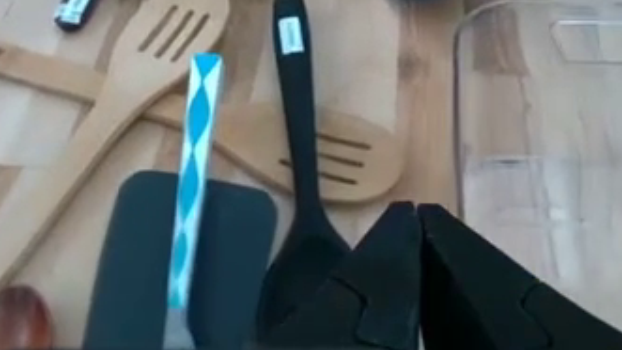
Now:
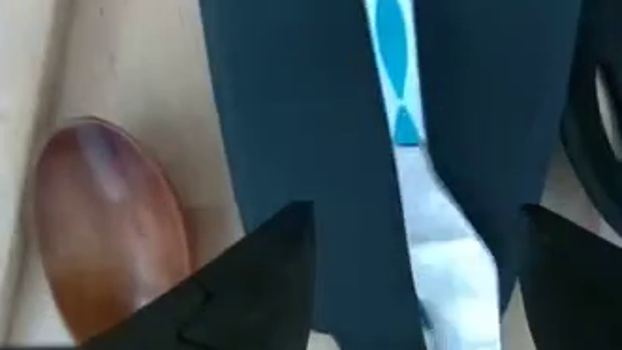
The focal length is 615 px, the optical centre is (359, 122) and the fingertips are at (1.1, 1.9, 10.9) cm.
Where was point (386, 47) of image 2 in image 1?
[175, 257]
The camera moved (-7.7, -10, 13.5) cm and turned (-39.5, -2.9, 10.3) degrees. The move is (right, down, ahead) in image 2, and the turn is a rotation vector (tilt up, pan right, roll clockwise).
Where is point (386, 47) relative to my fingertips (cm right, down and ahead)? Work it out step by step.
In image 1: (175, 257)
Lens distortion: small
Without the rotation = (175, 257) rotated by (39.5, 2.9, -10.3) degrees = (184, -157)
Disparity in y = -157 - 47 = -204 px
Pixels from centre = -157 - 122 = -279 px
Depth = (focal length * move down - pixels from centre * move ahead) / disparity = (615 * (-10) - (-279) * 13.5) / (-204) = (-6150 - (-3766.5)) / (-204) = -2383.5 / (-204) = 11.7 cm
Right of the camera = (x - centre x) * depth / focal length = (386 - 359) * 11.7 / 615 = 0.5 cm
Down from the camera = (y - centre y) * depth / focal length = (47 - 122) * 11.7 / 615 = -1.4 cm
From the fingertips = (right, down, depth) - fingertips = (0.5, -1.4, 11.7) - (1.1, 1.9, 10.9) = (-0.6, -3.3, 0.8) cm
Would closing now pinch that exact spot? no
